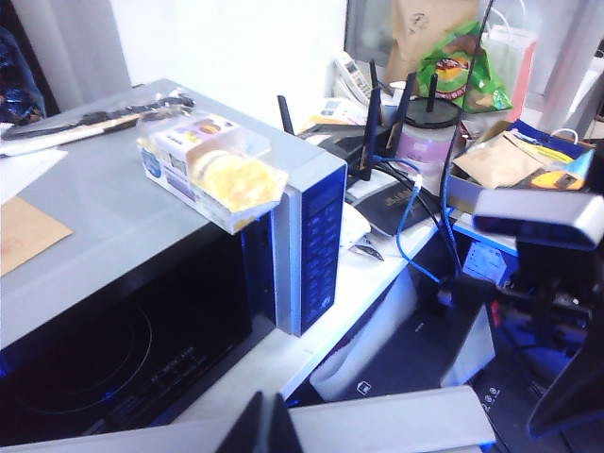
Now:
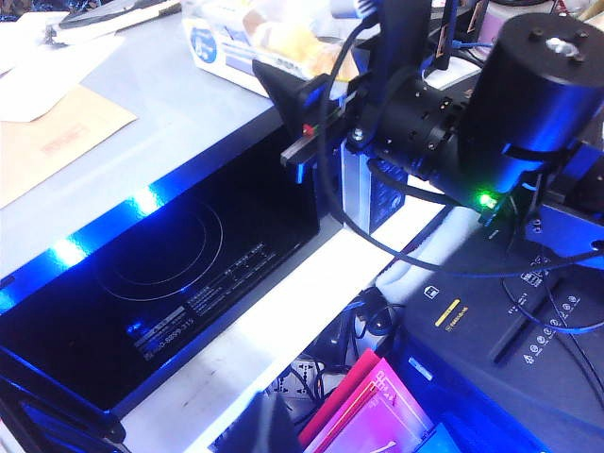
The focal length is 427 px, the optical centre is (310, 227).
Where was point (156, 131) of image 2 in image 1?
[92, 246]
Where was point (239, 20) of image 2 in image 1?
[183, 152]
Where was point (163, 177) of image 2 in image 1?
[96, 293]
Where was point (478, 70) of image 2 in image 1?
[397, 181]
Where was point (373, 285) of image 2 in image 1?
[307, 382]
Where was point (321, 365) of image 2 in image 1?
out of view
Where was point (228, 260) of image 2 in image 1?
[156, 366]
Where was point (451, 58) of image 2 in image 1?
[373, 170]
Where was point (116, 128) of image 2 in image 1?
[51, 242]
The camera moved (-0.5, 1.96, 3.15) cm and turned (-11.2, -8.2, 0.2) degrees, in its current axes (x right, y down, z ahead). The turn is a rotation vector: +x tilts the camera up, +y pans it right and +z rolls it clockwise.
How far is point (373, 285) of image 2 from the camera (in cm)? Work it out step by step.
Match in image 1: (307, 382)
Lens distortion: small
Corrected for the turn = (307, 382) rotated by (11.2, 8.2, -0.2) degrees = (368, 293)
Shift in y = 293 - 285 = 8 px, too small to triangulate
Depth: about 83.0 cm
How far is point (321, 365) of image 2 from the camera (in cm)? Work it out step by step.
Match in image 1: out of view, so can't triangulate
Depth: about 88.4 cm
